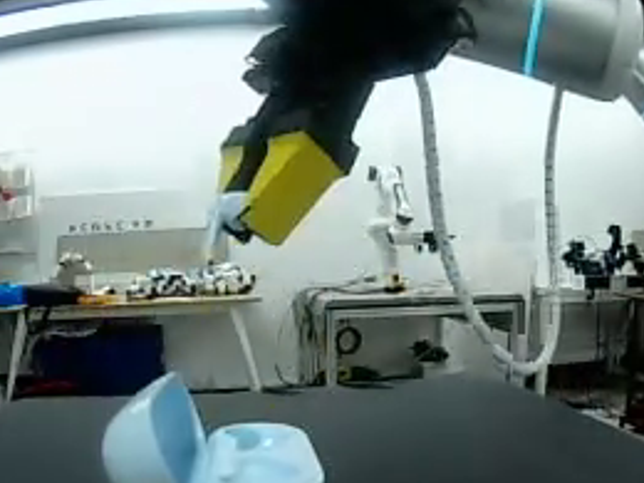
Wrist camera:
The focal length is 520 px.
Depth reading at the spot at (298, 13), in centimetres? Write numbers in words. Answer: twenty-two centimetres
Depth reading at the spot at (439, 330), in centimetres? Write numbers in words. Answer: three hundred twenty-four centimetres
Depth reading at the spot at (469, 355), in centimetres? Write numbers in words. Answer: three hundred twenty-three centimetres
